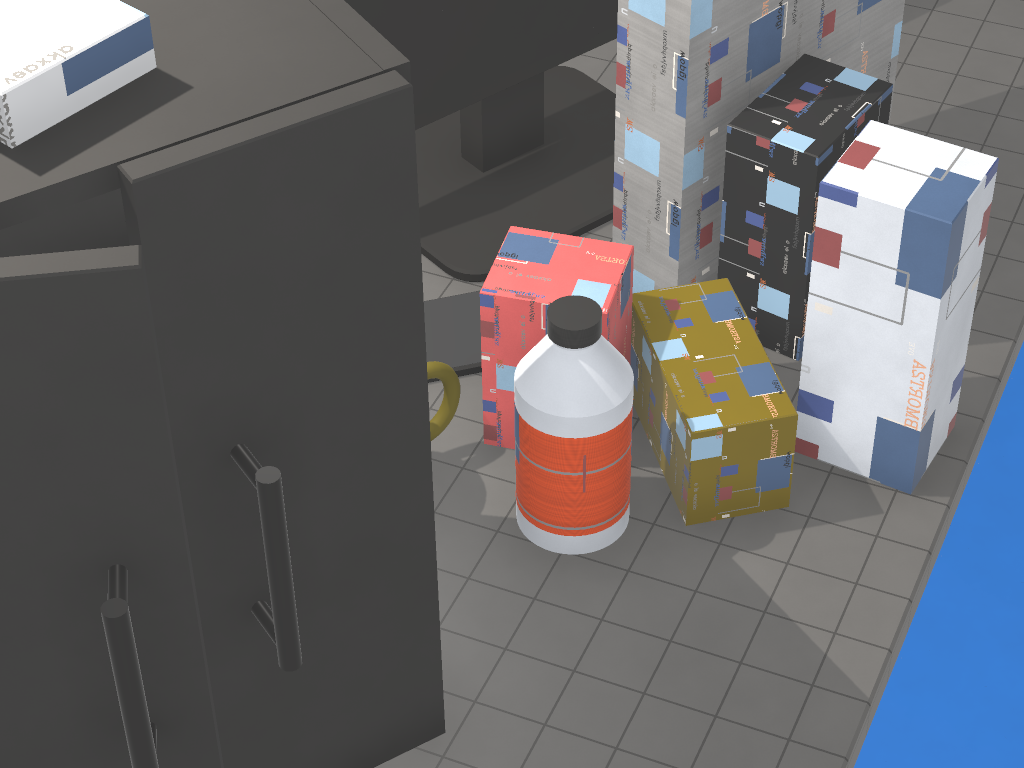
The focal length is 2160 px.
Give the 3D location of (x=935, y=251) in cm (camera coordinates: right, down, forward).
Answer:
(22.8, -7.1, 116.1)

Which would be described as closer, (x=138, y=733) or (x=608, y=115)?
(x=138, y=733)

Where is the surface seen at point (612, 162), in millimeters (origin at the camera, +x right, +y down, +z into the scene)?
(71, -156, 1518)

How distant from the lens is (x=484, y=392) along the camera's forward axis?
128.7 centimetres

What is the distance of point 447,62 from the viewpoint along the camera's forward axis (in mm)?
1415

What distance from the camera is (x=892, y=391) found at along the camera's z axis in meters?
1.237

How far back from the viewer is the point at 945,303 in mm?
1192

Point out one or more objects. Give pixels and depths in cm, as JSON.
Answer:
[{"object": "bottle", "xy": [573, 433], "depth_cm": 118.2}]

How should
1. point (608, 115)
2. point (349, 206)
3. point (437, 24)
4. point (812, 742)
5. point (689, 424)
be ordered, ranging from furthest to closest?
point (608, 115), point (437, 24), point (689, 424), point (812, 742), point (349, 206)

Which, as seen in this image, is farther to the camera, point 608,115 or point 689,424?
point 608,115

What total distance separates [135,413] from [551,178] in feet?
2.332

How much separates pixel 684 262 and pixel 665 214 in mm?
37

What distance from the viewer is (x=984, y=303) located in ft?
4.629

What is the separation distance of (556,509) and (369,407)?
0.276 meters

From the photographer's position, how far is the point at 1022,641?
216.1cm

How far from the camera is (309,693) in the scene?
106.2 centimetres

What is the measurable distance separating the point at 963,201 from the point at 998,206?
0.345 metres

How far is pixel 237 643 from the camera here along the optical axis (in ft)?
3.319
